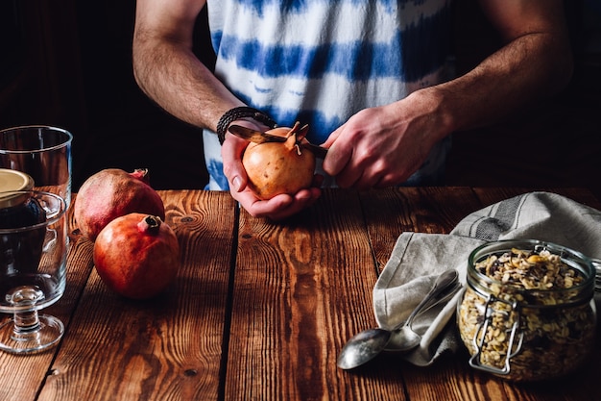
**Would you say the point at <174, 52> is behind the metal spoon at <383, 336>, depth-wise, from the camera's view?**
Yes.

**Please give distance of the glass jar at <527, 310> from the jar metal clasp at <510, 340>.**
2.9 centimeters.

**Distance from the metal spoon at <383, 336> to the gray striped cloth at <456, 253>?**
18.9 centimeters.

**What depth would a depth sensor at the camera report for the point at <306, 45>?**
153.6 centimeters.

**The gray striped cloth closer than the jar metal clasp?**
No.

